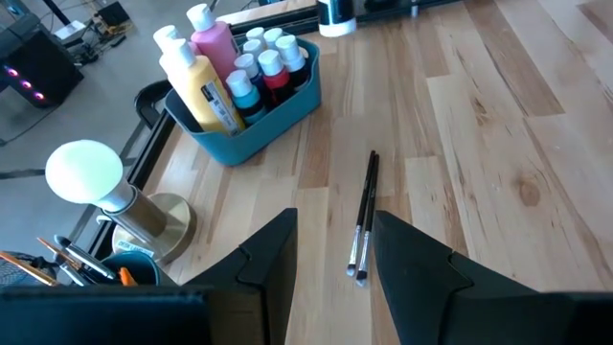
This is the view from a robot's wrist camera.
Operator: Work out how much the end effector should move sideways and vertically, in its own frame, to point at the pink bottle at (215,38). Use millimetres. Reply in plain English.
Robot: The sideways and vertical offset from the gripper's axis to the pink bottle at (215,38) is 124 mm to the left and 83 mm up.
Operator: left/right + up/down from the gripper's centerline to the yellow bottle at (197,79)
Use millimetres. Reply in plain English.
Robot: For a straight-on approach to the yellow bottle at (197,79), shift the end effector 130 mm to the left and 39 mm up.
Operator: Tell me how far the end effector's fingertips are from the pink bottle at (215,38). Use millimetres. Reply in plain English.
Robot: The pink bottle at (215,38) is located 348 mm from the end effector's fingertips.
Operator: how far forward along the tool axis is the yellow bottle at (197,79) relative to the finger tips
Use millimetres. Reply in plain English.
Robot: Moving straight along its axis, the tool tip reaches the level of the yellow bottle at (197,79) after 252 mm.
